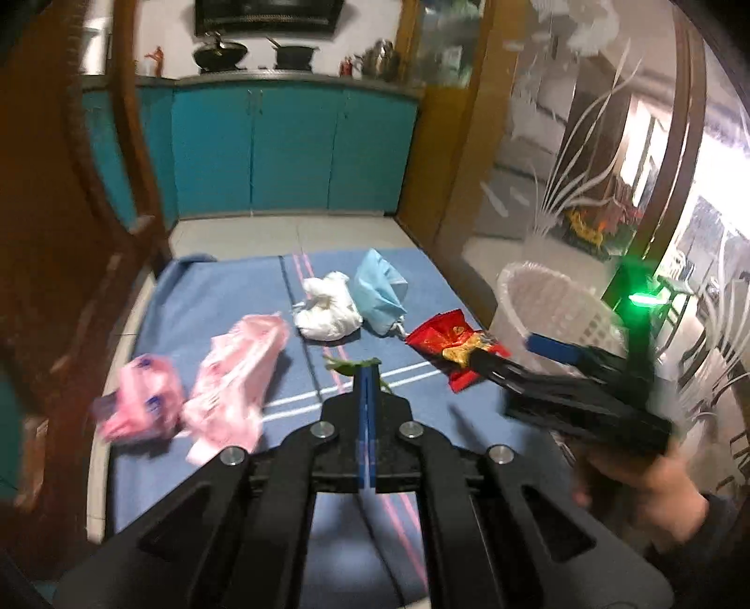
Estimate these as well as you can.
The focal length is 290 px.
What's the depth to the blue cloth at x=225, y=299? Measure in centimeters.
Approximately 31.8 centimeters.
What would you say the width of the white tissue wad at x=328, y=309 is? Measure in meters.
I'd say 0.063 meters.
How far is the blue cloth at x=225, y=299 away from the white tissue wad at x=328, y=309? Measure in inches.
roughly 5.3 inches
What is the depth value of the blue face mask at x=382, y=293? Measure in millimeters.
Its depth is about 290 millimeters.
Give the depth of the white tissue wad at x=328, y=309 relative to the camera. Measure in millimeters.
About 287 millimeters.
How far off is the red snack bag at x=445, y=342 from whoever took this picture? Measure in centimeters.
Its depth is about 28.9 centimeters.
